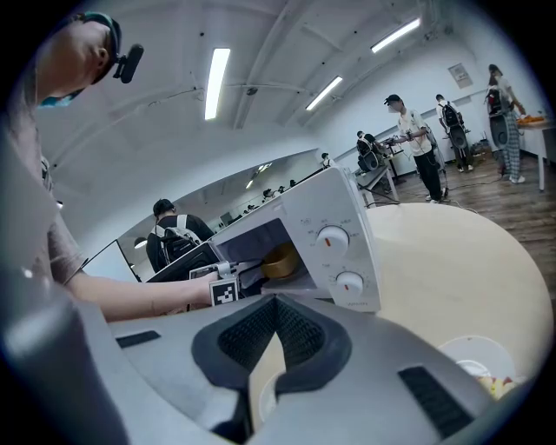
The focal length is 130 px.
Query: How far back from the spot at pixel x=211, y=272 is the spot at pixel x=229, y=120 along the optical axis? A rough figure will do. Write numbers in words.
Result: two hundred forty centimetres
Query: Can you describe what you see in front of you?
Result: A person beside you is reaching toward an open white microwave with a yellowish-brown object inside, on a table in a large room where several other people are standing.
Query: Guess how far the two-knob control panel located at x=343, y=260 is from the lens. A rough figure will do. Write numbers in words.
Result: sixteen centimetres
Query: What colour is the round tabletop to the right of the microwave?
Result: Pale cream
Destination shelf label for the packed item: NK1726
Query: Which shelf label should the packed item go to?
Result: The packed item should go to the shelf labelled NK1726.
